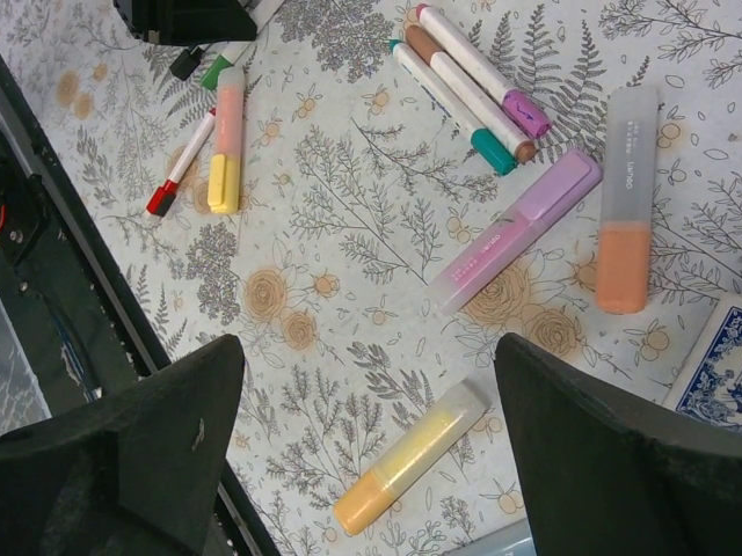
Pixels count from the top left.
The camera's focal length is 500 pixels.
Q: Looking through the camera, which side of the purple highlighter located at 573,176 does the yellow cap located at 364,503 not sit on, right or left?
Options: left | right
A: right
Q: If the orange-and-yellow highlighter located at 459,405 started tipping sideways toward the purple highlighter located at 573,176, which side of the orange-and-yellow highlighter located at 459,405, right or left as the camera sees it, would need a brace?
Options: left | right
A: right
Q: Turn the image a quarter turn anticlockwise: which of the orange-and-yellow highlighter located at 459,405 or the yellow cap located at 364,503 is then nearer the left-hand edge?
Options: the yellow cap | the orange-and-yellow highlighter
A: the orange-and-yellow highlighter
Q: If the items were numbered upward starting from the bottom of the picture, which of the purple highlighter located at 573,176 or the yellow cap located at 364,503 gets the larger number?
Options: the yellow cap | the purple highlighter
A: the purple highlighter
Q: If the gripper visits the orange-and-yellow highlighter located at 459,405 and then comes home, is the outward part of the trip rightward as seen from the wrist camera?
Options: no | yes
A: yes
